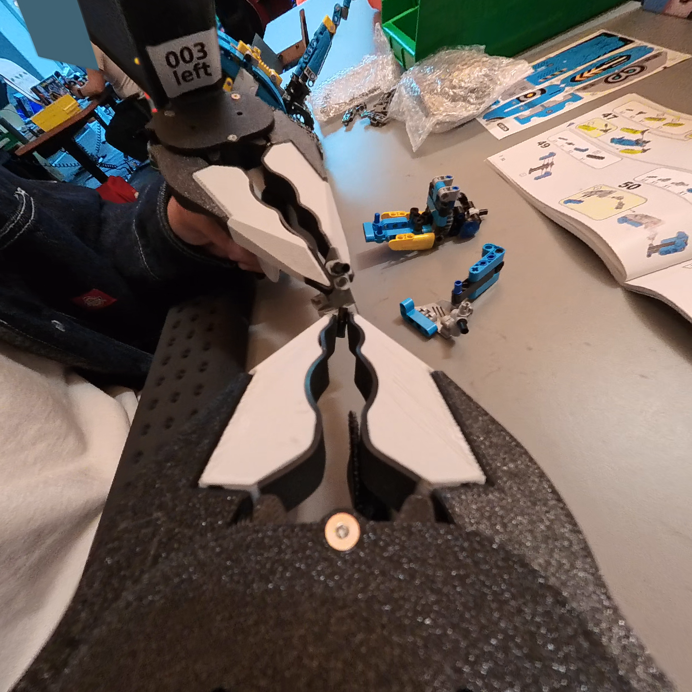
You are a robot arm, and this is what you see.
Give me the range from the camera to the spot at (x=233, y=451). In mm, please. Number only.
70
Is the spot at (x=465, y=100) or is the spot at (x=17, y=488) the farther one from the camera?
spot at (x=465, y=100)
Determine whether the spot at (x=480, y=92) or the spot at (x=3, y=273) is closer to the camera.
spot at (x=3, y=273)
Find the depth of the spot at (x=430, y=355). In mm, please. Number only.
201
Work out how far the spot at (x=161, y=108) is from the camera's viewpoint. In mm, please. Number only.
187
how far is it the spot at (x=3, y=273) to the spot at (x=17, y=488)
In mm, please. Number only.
177
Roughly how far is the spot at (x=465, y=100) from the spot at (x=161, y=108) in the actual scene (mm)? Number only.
290
